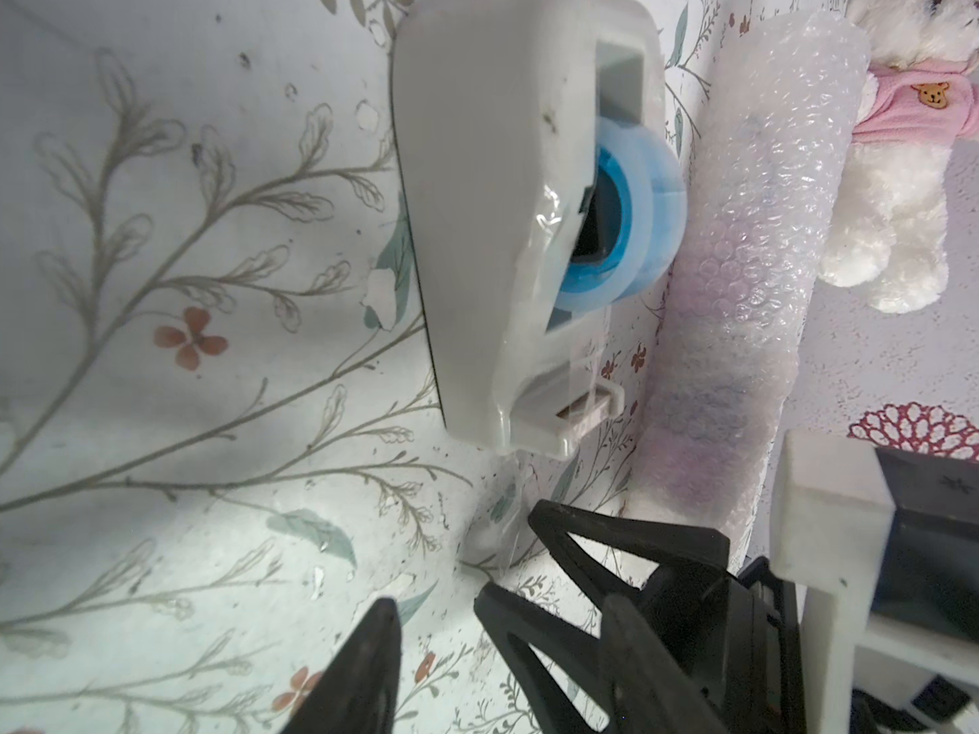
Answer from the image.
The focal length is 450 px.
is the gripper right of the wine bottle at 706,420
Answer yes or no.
No.

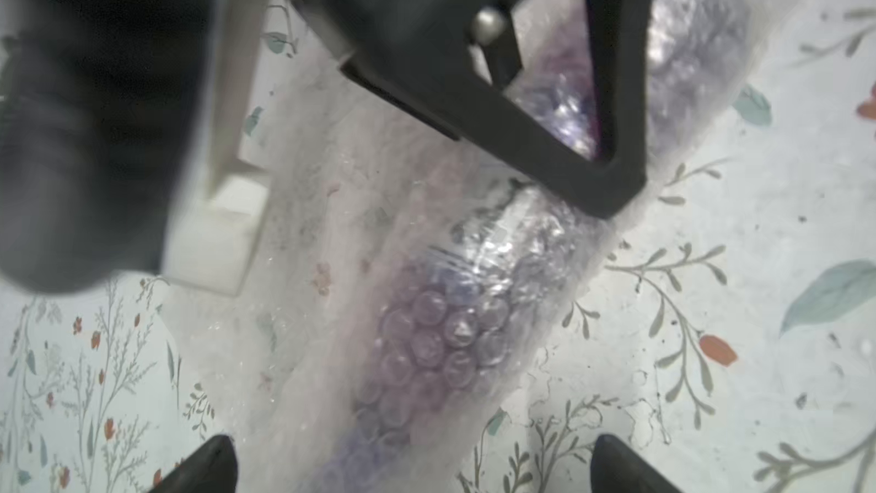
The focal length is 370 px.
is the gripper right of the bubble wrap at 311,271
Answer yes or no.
Yes.

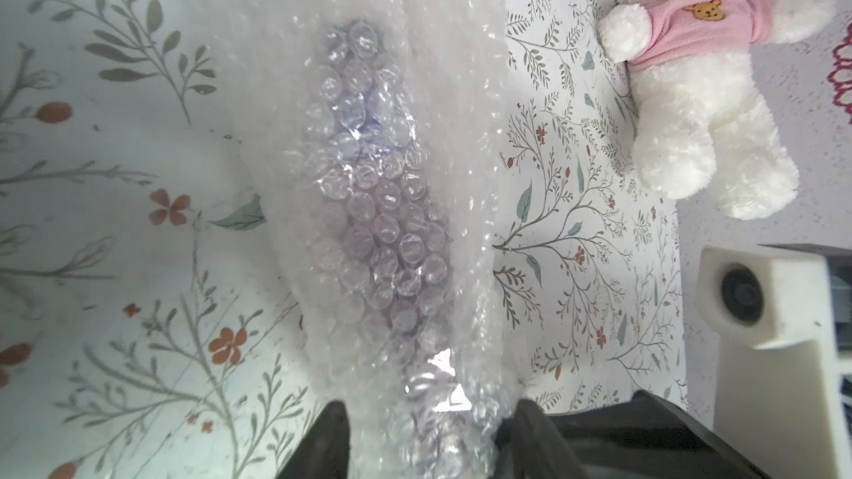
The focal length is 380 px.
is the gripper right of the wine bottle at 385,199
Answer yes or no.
Yes.

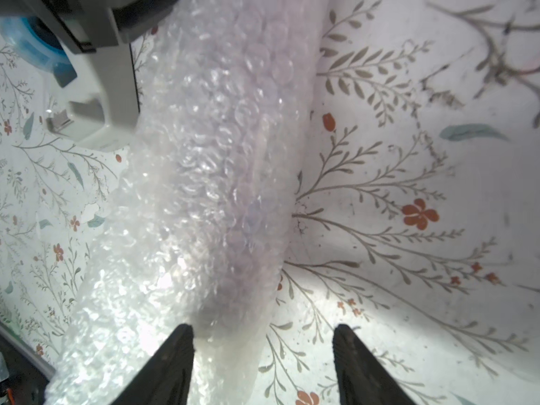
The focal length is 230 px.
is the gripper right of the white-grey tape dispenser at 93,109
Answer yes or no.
Yes.

